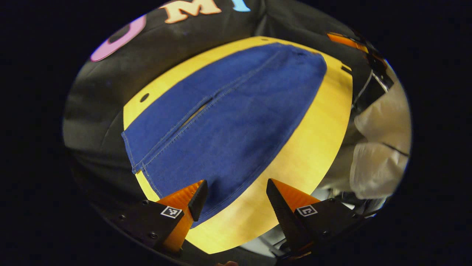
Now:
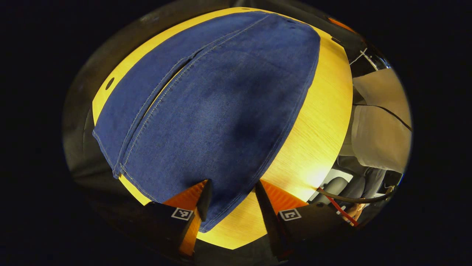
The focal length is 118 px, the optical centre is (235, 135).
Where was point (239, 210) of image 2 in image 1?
[223, 214]
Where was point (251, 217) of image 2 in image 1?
[232, 222]
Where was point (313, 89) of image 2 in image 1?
[300, 128]
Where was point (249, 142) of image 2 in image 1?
[240, 166]
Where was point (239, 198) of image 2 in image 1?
[225, 203]
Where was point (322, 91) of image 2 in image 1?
[310, 130]
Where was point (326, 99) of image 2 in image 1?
[313, 136]
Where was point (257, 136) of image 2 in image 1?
[247, 162]
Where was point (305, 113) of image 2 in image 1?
[289, 149]
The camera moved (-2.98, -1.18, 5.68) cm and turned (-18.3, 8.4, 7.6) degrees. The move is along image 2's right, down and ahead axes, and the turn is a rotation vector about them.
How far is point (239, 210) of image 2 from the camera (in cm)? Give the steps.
Match in image 1: (223, 214)
Lens distortion: too large to triangulate
Depth by eye ~ 12.3 cm
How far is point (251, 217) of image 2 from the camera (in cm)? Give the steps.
Match in image 1: (232, 222)
Lens distortion: too large to triangulate
Depth by eye ~ 12.2 cm
